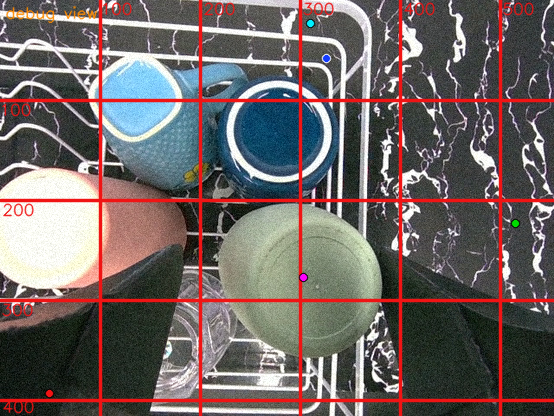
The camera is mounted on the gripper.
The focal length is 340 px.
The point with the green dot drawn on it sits 13.3 inches from the camera.
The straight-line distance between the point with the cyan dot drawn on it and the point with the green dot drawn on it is 11.3 inches.
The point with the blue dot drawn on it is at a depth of 13.3 inches.
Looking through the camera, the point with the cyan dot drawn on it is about 13.4 inches away.
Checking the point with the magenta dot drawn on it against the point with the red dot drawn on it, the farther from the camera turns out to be the point with the magenta dot drawn on it.
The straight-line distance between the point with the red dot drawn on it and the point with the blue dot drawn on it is 13.5 inches.
